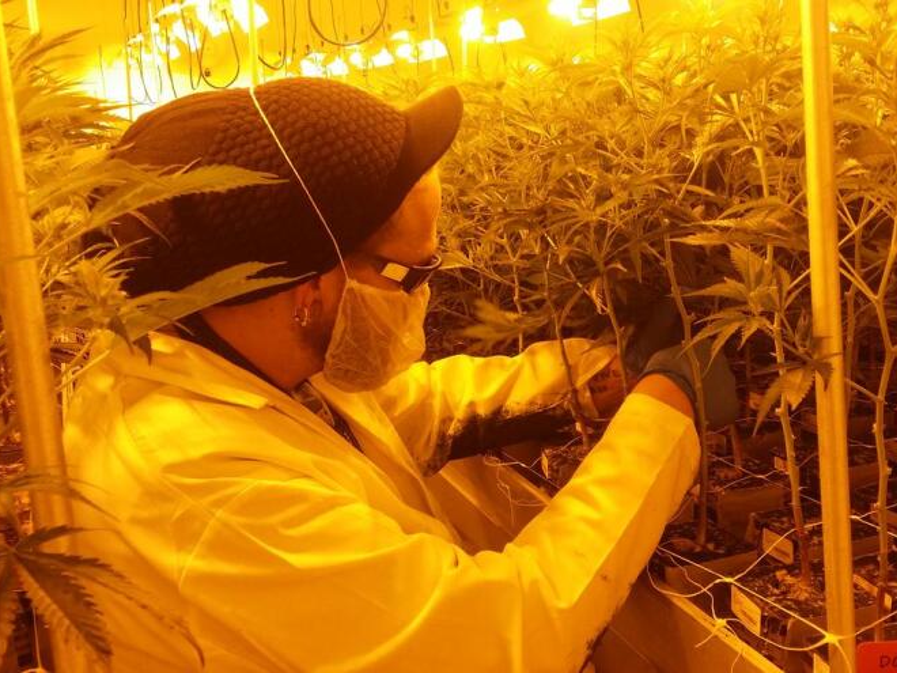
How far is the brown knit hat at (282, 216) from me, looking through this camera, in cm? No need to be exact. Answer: 104 cm.
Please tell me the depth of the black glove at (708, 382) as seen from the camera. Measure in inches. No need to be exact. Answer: 50 in.
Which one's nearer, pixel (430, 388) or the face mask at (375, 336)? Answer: The face mask at (375, 336).
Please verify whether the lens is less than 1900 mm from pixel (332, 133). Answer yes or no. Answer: Yes.
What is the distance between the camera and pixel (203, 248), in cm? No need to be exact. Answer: 103 cm.
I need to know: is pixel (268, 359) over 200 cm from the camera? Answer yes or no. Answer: No.
